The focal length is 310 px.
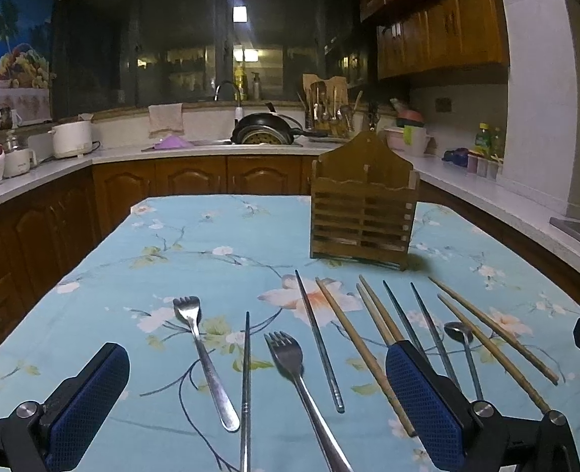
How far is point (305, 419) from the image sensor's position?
195 millimetres

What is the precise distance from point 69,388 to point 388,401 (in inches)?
8.71

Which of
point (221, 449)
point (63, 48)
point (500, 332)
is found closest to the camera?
point (221, 449)

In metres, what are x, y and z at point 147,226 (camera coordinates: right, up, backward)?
(-0.267, 0.020, -0.541)

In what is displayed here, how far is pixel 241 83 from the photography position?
1762 millimetres

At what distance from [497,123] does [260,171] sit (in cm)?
120.3

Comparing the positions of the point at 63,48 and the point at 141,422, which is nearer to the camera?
the point at 141,422

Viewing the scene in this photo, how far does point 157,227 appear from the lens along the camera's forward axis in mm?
537

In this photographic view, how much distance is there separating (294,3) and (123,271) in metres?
2.214

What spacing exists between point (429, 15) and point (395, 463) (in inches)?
67.46

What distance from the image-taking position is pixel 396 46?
1.560 m

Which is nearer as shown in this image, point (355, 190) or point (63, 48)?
point (355, 190)

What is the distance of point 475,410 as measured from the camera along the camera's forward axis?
6.2cm

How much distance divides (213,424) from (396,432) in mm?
131

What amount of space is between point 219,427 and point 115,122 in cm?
212.2

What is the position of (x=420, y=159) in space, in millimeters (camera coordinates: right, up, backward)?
(657, 383, -1428)

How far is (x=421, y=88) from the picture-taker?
185.9 cm

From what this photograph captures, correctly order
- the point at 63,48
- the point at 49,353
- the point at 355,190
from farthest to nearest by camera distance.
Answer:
the point at 63,48 → the point at 355,190 → the point at 49,353

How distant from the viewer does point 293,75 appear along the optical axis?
1929 mm

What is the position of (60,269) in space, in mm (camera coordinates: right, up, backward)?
(-971, -130, -1057)

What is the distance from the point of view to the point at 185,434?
0.562 ft

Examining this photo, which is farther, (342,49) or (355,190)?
(342,49)

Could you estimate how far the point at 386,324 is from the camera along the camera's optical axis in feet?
1.004
